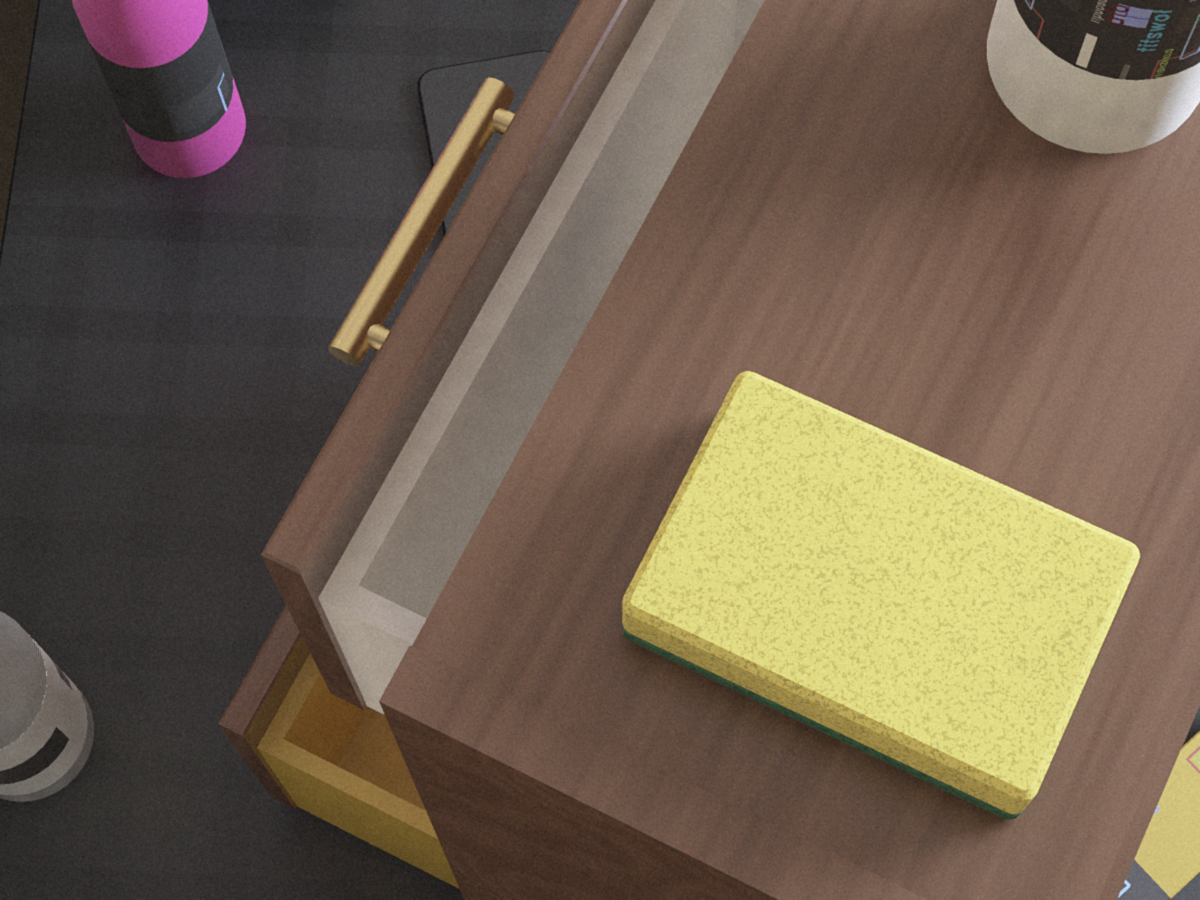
Operator: For this image, determine the depth of the sponge at <879, 594>.
(A) 552 mm
(B) 1169 mm
(C) 2476 mm
Robot: (A) 552 mm
Operator: Between point <441, 148> and point <1190, 865>, which is further from where the shot was taken?
(A) point <1190, 865>
(B) point <441, 148>
Robot: (B) point <441, 148>
Operator: Where along the depth axis is point <756, 773>, counting from the camera?
(A) 4217 mm
(B) 1103 mm
(C) 2157 mm
(D) 564 mm
Robot: (D) 564 mm
Operator: What's the camera's distance to point <150, 165>?
(A) 275 mm
(B) 131 mm
(C) 576 mm
(D) 1206 mm
Robot: (D) 1206 mm
Operator: From the camera, how far is point <142, 296>?
(A) 312 mm
(B) 1183 mm
(C) 607 mm
Robot: (B) 1183 mm
